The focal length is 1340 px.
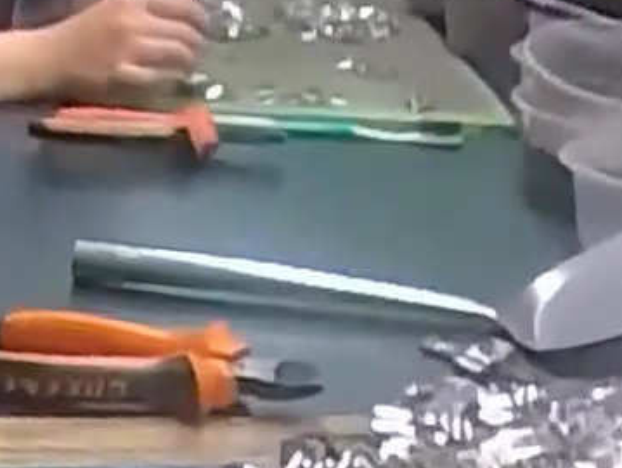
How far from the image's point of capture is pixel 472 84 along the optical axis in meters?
1.26

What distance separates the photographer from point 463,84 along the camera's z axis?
4.153ft

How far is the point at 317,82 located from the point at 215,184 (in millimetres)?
323

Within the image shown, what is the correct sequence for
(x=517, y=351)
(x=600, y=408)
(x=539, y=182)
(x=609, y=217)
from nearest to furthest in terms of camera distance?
(x=600, y=408) → (x=517, y=351) → (x=609, y=217) → (x=539, y=182)

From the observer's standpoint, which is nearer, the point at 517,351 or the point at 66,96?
the point at 517,351

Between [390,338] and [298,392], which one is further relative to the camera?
[390,338]

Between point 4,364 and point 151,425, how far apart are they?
6.6 cm

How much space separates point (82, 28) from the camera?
103.9 centimetres

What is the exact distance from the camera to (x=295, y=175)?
0.87 meters

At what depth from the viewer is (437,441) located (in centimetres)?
50.9

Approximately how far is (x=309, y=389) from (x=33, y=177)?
411mm

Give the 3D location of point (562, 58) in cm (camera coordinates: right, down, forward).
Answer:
(17.0, -11.9, 91.9)

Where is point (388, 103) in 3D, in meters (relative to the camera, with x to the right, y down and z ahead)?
(0.060, -0.101, 1.043)

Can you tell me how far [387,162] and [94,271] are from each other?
35.7cm

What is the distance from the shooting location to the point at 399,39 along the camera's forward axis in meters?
1.32

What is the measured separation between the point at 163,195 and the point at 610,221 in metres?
0.29

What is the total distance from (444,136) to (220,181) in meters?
0.20

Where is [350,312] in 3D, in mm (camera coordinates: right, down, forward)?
(20, 40, 674)

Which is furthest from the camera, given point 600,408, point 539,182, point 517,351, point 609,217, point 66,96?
point 66,96

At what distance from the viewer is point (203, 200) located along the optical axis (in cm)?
86.7

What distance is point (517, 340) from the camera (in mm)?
635

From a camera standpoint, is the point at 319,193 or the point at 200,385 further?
the point at 319,193

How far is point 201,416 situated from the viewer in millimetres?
549
